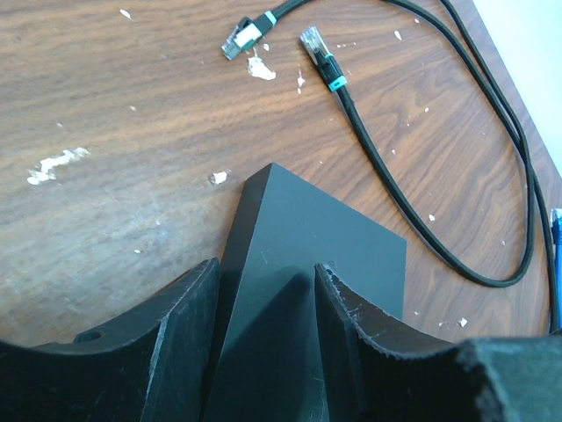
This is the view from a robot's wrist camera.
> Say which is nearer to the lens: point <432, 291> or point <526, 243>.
Point <432, 291>.
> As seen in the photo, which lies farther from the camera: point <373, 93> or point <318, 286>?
Point <373, 93>.
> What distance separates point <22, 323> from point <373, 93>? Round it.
26 cm.
